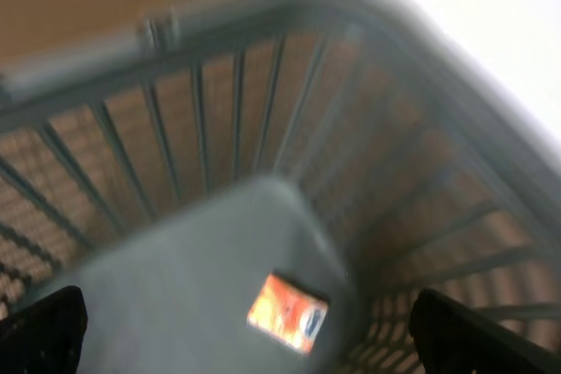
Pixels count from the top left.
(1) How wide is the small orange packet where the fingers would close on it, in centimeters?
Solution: 7.3 cm.
